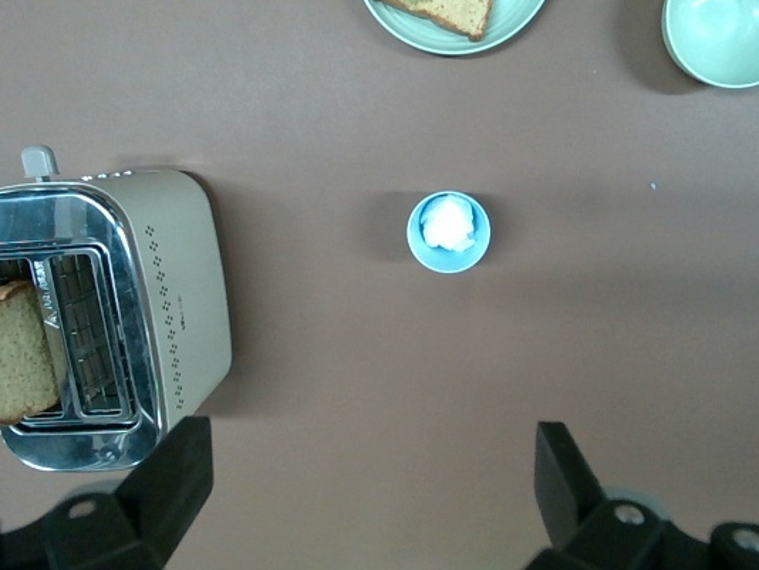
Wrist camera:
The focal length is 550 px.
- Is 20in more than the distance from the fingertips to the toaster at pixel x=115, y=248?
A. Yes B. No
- A.
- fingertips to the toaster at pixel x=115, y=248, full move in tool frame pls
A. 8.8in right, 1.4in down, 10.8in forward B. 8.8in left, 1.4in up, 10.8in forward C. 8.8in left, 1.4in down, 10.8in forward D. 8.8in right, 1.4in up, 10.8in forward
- B.
